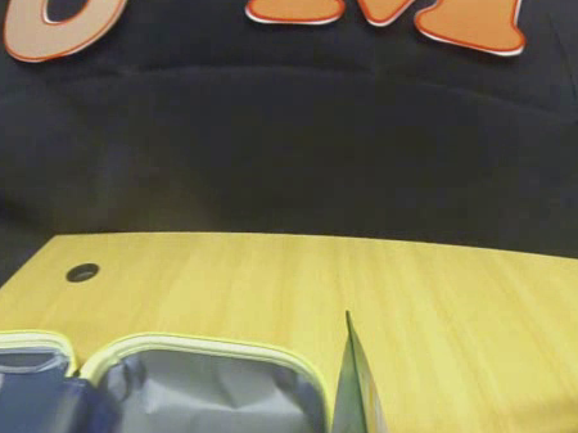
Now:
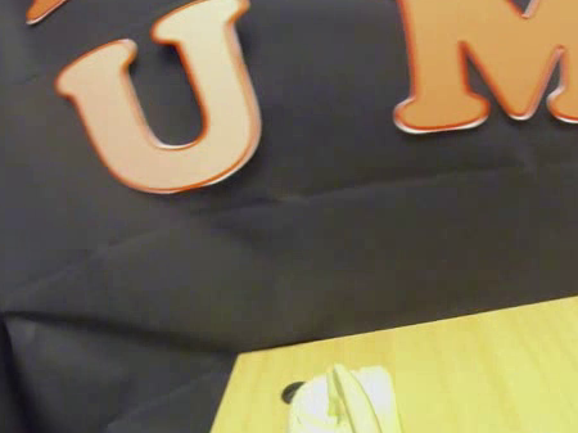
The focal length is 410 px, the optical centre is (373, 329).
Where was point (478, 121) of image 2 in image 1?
[329, 19]
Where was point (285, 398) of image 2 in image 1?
[70, 279]
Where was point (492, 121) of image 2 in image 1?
[345, 22]
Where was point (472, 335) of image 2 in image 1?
[277, 256]
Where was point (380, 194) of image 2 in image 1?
[214, 82]
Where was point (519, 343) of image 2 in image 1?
[324, 271]
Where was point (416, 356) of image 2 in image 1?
[209, 266]
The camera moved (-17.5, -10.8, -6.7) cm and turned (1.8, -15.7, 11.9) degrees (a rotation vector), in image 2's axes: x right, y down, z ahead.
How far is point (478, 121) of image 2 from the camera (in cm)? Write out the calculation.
In image 1: (329, 19)
Lens distortion: too large to triangulate
Estimated depth: about 48.6 cm
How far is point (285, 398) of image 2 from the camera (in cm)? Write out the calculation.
In image 1: (70, 279)
Lens distortion: too large to triangulate
Estimated depth: about 66.8 cm
